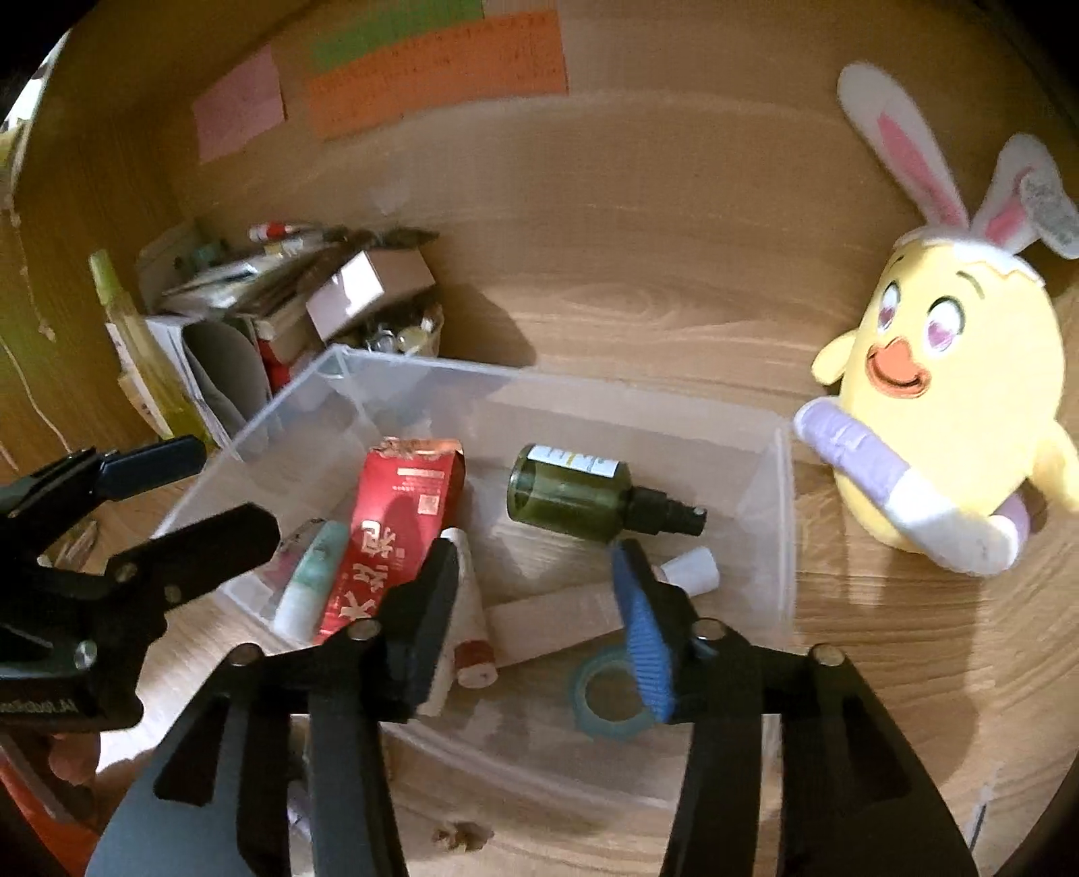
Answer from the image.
Operator: To move the white cap seen at (694, 571) onto the spot where the red paper packet seen at (398, 533) is, which way and how far in camera left/right, up/down and forward/back?
Robot: Left: 14.0 cm, then up: 1.0 cm, then forward: 3.5 cm
Operator: If the gripper fingers can only open to 8 cm, is the dark green spray bottle seen at (580, 493) narrow enough to fit between them?
Robot: Yes
Operator: In the picture, would the red paper packet seen at (398, 533) be moved right or left to get to the dark green spray bottle seen at (580, 493)?
Robot: Right
